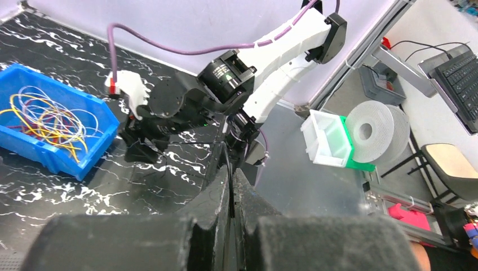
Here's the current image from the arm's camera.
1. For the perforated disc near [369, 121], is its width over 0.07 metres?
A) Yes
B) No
A) Yes
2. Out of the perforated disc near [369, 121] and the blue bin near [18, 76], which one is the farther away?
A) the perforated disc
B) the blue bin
A) the perforated disc
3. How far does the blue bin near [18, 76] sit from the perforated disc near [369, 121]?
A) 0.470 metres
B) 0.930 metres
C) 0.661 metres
B) 0.930 metres
